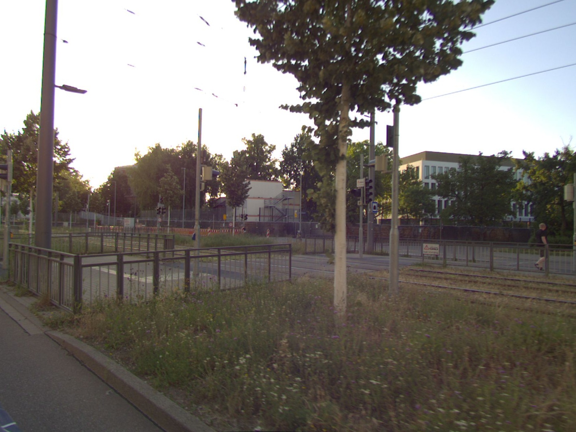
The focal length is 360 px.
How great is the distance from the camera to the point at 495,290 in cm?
881

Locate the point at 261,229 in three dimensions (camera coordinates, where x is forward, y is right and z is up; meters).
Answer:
(50.46, -3.80, -1.91)

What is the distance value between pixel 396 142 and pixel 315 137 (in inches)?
94.6

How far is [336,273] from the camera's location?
1110 cm

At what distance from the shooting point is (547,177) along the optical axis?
32913 millimetres

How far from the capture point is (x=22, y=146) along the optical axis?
51.6ft

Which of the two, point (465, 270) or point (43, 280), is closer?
point (43, 280)

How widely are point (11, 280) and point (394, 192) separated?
27.8 feet

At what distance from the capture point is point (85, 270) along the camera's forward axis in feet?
33.2

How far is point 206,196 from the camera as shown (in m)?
67.3

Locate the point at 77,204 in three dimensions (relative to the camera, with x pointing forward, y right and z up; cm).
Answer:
(5289, -3217, 173)

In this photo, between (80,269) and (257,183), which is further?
(257,183)

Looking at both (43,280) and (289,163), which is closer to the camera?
(43,280)

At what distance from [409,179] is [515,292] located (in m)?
66.3

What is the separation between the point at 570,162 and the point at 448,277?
3111 cm

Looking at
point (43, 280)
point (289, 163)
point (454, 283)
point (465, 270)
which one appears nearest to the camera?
point (43, 280)

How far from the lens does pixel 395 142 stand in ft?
21.5

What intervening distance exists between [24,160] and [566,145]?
134ft

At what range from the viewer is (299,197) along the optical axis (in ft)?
243

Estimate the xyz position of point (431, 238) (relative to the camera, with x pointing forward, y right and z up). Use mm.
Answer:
(47475, 18332, -2846)

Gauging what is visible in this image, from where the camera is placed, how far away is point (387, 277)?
1036 centimetres

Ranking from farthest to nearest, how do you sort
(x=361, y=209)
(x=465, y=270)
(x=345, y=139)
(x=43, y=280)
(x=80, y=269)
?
(x=361, y=209), (x=465, y=270), (x=80, y=269), (x=43, y=280), (x=345, y=139)

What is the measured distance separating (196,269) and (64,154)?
34.9 ft
